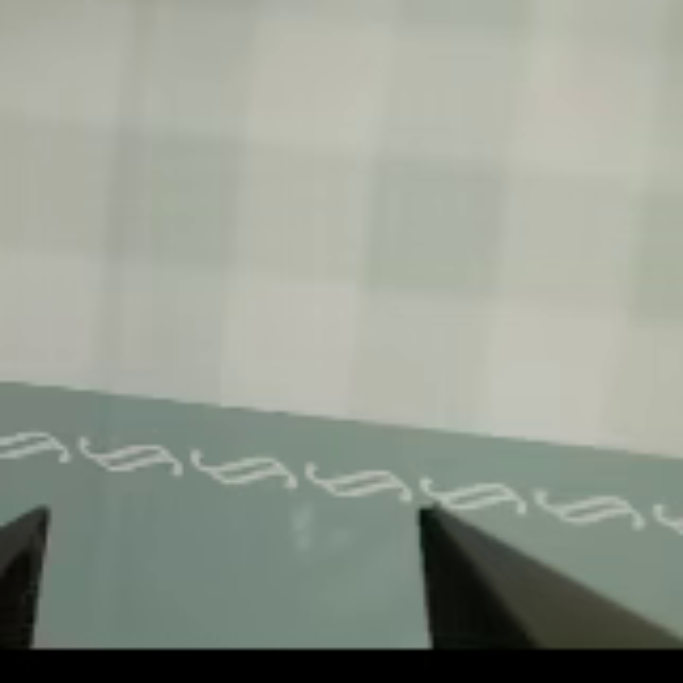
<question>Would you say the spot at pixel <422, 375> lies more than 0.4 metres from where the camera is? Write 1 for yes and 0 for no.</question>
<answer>0</answer>
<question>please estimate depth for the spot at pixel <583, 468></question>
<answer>0.316 metres</answer>
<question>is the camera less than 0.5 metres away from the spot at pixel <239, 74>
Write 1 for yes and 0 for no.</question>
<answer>1</answer>
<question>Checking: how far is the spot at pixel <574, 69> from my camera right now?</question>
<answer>0.308 metres</answer>
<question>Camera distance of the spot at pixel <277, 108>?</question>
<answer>0.301 metres</answer>
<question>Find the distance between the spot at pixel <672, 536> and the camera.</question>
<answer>0.319 metres</answer>
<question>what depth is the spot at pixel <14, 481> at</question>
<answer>0.300 metres</answer>
